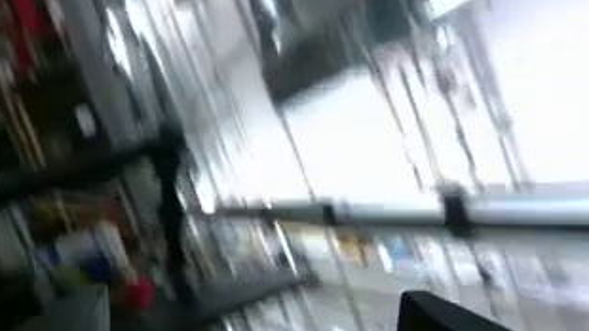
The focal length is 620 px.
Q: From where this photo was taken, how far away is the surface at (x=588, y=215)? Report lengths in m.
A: 2.477
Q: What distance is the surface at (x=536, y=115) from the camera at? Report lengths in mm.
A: 2666
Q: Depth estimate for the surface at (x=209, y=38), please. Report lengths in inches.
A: 176.0
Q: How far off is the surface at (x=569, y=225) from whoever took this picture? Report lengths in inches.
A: 100.0
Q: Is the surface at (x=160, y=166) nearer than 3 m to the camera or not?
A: Yes
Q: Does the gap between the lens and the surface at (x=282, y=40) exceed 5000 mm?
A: No
